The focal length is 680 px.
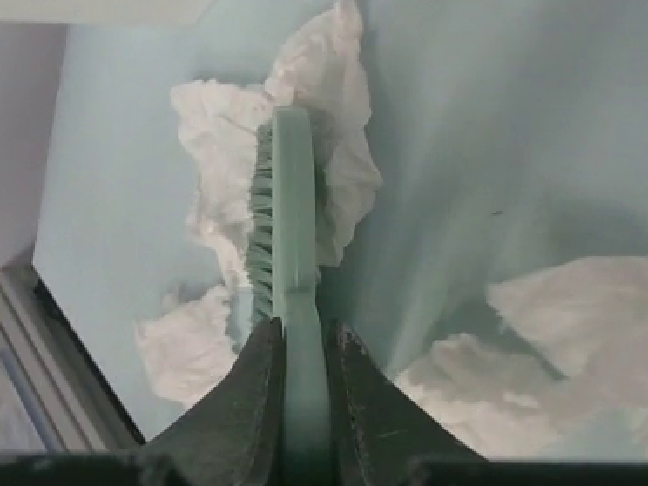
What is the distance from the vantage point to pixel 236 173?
0.914ft

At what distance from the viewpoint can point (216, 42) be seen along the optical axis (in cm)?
29.8

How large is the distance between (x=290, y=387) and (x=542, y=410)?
0.102 m

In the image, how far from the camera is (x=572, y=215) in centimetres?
18.0

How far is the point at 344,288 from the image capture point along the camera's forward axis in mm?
244

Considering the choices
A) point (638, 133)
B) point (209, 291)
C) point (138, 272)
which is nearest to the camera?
point (638, 133)

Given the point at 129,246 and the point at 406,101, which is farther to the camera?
the point at 129,246

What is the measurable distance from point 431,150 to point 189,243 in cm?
14.7

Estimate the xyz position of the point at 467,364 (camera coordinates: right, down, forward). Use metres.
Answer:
(0.042, 0.036, 0.202)

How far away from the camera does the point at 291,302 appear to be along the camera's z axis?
152mm

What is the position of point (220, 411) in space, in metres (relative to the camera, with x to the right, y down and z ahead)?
(-0.015, 0.023, 0.093)

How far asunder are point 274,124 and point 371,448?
0.127 m

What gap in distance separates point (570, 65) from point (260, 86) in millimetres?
131

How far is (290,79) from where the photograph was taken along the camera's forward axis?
0.238 metres

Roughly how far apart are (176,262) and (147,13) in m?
0.114

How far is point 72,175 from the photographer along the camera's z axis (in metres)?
0.419

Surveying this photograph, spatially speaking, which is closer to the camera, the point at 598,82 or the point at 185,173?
the point at 598,82

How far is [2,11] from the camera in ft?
0.851

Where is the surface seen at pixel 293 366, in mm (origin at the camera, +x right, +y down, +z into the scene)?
(-6, 22, 120)

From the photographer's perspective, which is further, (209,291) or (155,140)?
(155,140)

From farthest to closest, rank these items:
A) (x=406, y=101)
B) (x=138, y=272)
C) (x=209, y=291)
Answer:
1. (x=138, y=272)
2. (x=209, y=291)
3. (x=406, y=101)

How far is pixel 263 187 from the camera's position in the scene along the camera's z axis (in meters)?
0.196

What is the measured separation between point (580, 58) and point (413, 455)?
135 mm
